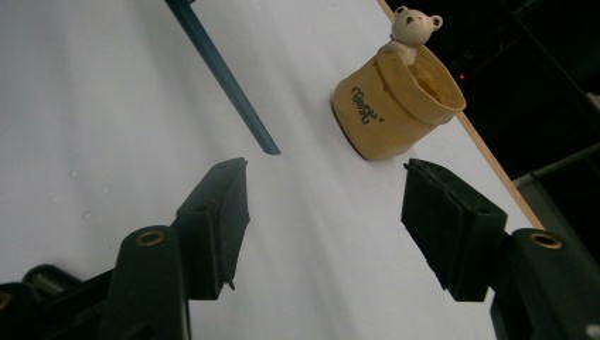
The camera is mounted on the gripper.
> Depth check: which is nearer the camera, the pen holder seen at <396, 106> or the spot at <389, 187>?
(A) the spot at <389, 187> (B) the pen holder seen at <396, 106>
(B)
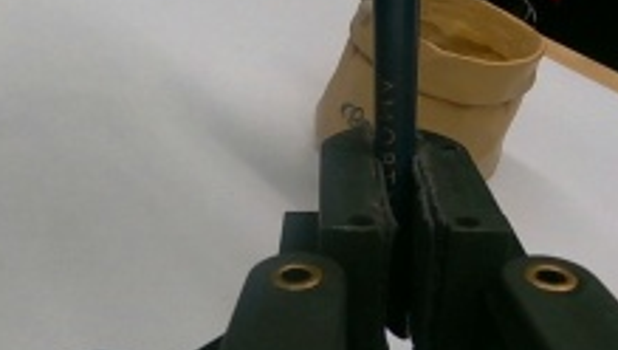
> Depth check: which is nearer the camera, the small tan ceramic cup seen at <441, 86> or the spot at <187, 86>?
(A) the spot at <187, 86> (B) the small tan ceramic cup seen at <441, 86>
(B)
